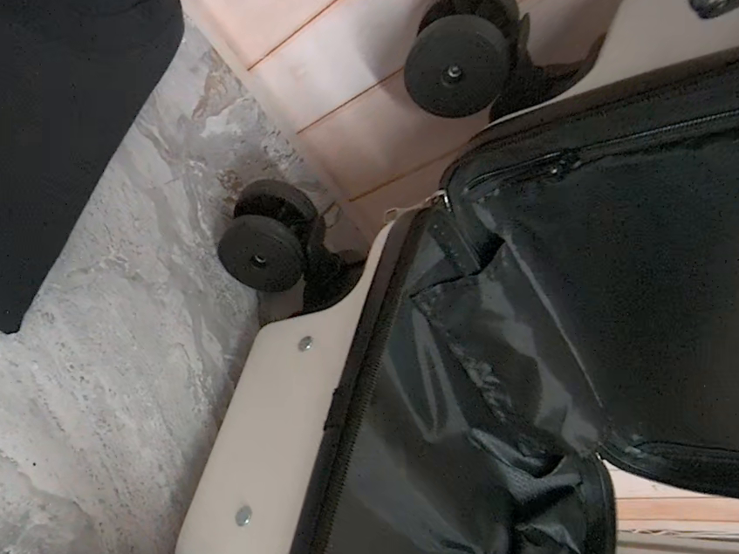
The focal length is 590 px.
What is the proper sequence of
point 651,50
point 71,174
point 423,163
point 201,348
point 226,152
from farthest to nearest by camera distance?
point 423,163 > point 226,152 > point 201,348 > point 651,50 > point 71,174

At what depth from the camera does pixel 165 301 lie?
0.348 metres

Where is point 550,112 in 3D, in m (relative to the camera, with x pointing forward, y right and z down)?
(0.349, 0.082, -0.073)

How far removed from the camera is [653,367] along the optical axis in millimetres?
486

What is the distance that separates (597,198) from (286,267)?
0.580 feet

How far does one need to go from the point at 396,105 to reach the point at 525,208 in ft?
0.446

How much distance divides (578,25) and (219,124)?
227mm

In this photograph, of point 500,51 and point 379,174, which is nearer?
point 500,51

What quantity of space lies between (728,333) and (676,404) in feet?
0.293

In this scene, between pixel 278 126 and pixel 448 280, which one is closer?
pixel 448 280

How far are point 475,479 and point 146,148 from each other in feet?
1.246

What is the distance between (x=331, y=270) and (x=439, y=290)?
0.257ft

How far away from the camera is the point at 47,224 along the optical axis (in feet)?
0.915

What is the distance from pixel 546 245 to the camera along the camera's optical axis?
0.435 metres

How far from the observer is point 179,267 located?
363 millimetres

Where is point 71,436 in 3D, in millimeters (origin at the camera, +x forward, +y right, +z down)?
(278, -156, 78)

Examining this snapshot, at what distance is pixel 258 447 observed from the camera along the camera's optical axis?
0.990 ft

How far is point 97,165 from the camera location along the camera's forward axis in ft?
1.036

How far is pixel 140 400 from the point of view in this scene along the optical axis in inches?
12.52

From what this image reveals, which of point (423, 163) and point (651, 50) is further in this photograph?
point (423, 163)

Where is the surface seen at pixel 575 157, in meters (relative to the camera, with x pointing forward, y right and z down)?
(0.374, 0.101, -0.055)

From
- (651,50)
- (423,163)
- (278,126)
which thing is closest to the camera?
(651,50)

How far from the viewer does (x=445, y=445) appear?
1.743 ft
